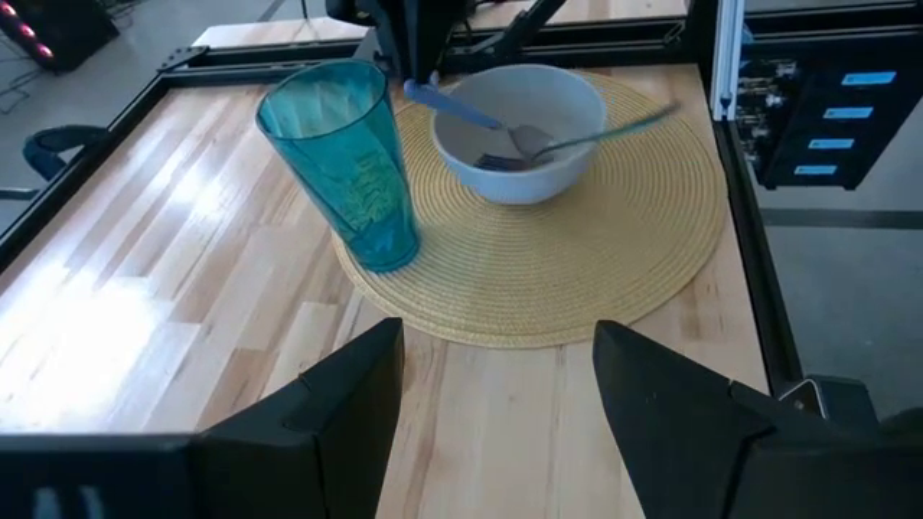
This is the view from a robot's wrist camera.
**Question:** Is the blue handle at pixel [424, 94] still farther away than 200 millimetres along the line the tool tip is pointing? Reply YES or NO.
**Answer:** YES.

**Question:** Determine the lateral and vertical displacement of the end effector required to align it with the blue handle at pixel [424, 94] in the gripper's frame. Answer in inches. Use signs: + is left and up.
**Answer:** [1.7, 2.2]

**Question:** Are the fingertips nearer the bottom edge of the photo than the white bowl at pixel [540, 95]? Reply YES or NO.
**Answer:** YES.

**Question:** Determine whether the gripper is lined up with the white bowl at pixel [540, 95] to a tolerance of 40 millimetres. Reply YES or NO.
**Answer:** NO.

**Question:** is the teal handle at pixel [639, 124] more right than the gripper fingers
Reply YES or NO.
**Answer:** YES.

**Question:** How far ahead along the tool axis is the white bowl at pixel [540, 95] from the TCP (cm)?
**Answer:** 38.8

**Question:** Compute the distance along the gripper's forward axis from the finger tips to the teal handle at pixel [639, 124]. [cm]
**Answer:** 40.1

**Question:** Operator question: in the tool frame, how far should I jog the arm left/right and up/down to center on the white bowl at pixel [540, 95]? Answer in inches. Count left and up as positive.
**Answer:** [-2.4, 2.1]

